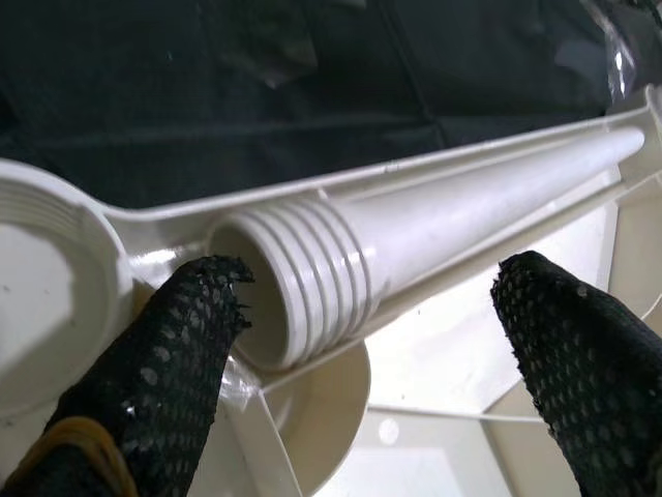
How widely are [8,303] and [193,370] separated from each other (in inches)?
1.85

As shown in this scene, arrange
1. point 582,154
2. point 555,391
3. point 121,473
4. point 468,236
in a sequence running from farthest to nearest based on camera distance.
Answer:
point 582,154, point 468,236, point 555,391, point 121,473

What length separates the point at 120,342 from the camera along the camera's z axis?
0.066 m

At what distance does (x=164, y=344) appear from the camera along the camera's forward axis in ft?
0.214

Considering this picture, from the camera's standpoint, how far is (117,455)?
55 mm

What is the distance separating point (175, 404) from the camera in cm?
6.6

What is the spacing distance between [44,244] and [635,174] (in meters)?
0.376

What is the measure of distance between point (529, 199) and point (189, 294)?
142mm

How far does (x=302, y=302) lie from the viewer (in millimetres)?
93

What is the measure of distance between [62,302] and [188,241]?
0.102ft

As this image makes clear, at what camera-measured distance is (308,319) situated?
0.094 metres

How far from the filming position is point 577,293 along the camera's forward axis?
3.04 inches

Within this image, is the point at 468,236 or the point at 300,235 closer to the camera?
the point at 300,235

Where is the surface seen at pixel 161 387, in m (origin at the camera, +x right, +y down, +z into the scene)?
(-0.026, 0.022, 0.062)

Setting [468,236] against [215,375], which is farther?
[468,236]

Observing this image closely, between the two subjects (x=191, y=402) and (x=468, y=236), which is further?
(x=468, y=236)

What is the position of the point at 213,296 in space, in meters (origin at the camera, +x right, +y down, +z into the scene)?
(-0.023, 0.011, 0.082)

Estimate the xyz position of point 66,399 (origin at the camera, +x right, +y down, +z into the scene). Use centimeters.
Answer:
(-3.9, 2.3, 6.0)

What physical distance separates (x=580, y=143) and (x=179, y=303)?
0.794 ft

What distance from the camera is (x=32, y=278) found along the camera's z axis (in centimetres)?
8.9

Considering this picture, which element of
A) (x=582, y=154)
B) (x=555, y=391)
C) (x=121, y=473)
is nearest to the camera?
(x=121, y=473)

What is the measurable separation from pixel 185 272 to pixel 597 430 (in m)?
0.077

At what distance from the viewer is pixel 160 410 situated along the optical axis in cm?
6.2
